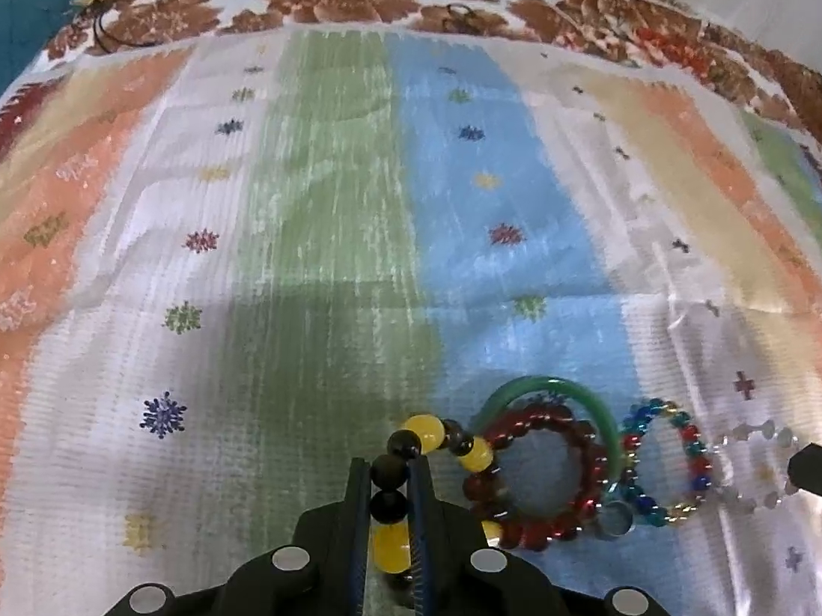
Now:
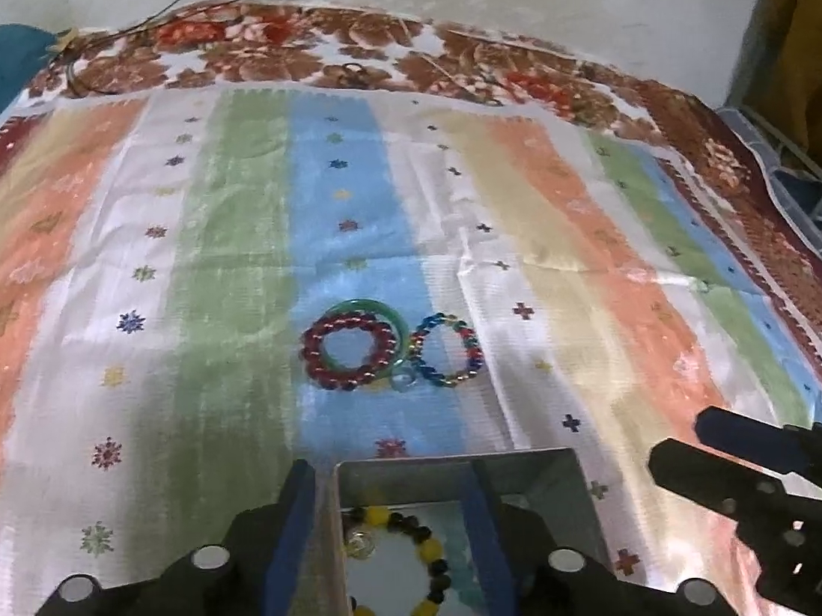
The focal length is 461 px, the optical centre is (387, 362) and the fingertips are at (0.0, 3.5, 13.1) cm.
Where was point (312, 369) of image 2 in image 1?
[488, 516]
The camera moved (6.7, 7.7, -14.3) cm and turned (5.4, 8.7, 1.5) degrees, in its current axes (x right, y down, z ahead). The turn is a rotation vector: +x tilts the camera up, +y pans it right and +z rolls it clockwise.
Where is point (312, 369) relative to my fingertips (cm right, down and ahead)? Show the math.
Same point in image 1: (488, 516)
Lens distortion: small
With the camera's turn undone = (488, 516) rotated by (-5.4, -8.7, -1.5) degrees = (423, 560)
Shift in y = 560 - 369 = 191 px
Pixels from centre = 560 - 362 = 198 px
Depth = (focal length * move down - pixels from centre * move ahead) / shift = (461 * 7.7 - 198 * (-14.3)) / 191 = (3549.7 - (-2831.4)) / 191 = 6381.1 / 191 = 33.4 cm
Right of the camera = (x - centre x) * depth / focal length = (312 - 387) * 33.4 / 461 = -5.4 cm
Down from the camera = (y - centre y) * depth / focal length = (369 - 362) * 33.4 / 461 = 0.5 cm
From the fingertips = (right, down, depth) - fingertips = (-5.4, 0.5, 33.4) - (0.0, 3.5, 13.1) = (-5.4, -3.0, 20.3) cm
Would the fingertips close on that exact spot? no
